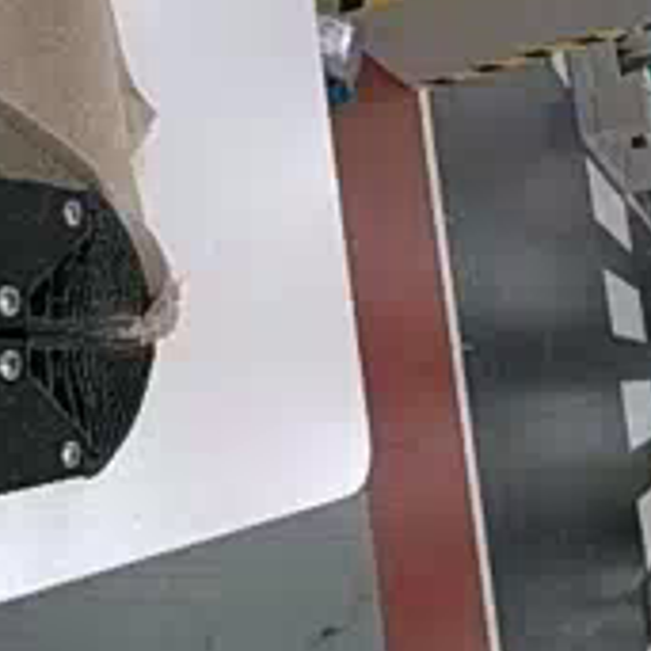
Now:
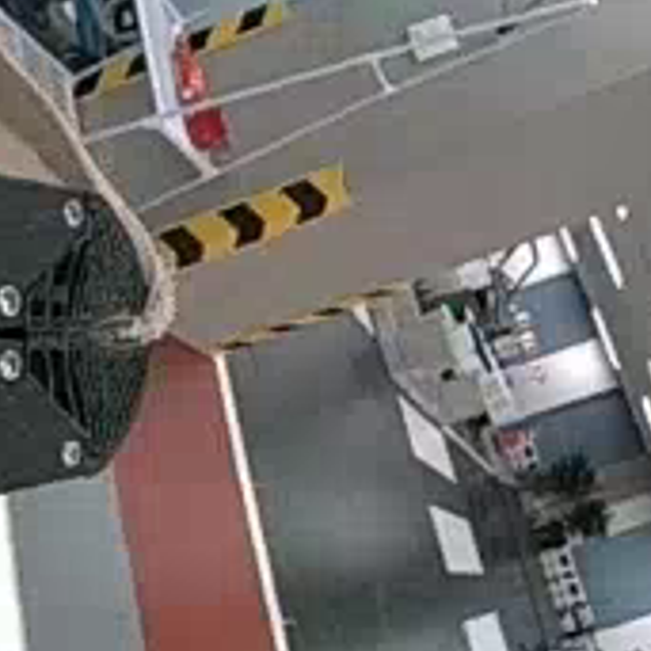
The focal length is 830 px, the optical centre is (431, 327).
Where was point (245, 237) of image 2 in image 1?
out of view
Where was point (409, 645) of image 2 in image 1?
[569, 393]
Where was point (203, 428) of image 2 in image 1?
[405, 160]
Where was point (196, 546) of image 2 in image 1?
[392, 266]
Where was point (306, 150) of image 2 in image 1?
out of view
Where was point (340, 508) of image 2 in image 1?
[520, 256]
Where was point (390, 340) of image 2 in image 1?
[585, 98]
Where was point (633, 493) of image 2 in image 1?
out of view
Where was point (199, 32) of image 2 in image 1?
out of view
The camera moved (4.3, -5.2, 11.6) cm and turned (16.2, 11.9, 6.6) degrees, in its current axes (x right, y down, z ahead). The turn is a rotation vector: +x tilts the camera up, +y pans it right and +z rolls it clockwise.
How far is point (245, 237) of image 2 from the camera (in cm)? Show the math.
Match in image 1: out of view, so can't triangulate
Estimated depth ≈ 233.8 cm
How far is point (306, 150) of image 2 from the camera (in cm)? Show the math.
Match in image 1: out of view, so can't triangulate
Estimated depth ≈ 231.9 cm
